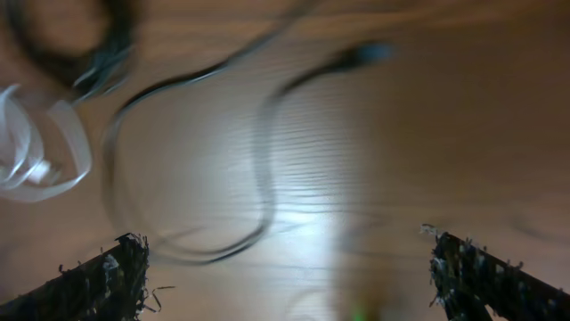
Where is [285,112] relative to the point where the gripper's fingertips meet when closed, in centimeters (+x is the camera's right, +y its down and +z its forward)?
(0.3, -7.7, 16.6)

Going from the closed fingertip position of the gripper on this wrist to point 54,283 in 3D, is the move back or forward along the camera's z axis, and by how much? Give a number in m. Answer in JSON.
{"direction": "back", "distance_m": 0.029}

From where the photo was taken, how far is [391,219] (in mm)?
298

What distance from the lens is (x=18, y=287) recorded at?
1.290ft

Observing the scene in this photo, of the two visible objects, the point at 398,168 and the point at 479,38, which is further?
the point at 398,168

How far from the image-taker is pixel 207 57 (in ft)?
0.808

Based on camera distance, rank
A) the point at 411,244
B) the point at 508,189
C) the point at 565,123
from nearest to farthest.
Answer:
the point at 565,123 < the point at 508,189 < the point at 411,244

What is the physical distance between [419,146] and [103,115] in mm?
300

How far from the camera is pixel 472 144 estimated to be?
10.14 inches

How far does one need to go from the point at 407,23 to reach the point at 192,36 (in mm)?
173

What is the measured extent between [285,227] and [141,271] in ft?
0.748

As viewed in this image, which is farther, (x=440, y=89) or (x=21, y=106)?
(x=21, y=106)

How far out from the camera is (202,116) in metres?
0.269

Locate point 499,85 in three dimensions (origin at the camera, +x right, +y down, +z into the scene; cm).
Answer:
(17.8, -6.1, 23.5)

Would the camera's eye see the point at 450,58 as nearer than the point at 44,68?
Yes

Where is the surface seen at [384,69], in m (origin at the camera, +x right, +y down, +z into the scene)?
(0.084, -0.074, 0.238)

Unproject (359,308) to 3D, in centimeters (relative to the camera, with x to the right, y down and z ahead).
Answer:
(9.5, 18.3, 35.5)

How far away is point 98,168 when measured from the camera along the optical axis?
303 millimetres

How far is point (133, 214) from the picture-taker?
324 millimetres

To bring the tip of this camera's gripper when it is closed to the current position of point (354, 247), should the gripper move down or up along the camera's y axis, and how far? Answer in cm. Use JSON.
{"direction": "down", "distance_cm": 6.2}

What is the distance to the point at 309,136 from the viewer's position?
268 mm

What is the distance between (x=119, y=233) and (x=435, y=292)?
37.6cm

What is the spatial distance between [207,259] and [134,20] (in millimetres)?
258

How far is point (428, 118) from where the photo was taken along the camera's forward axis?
25.1 cm

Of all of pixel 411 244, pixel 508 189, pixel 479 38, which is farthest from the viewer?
pixel 411 244

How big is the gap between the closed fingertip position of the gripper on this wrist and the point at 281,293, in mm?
292

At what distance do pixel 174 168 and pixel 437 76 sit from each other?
0.844ft
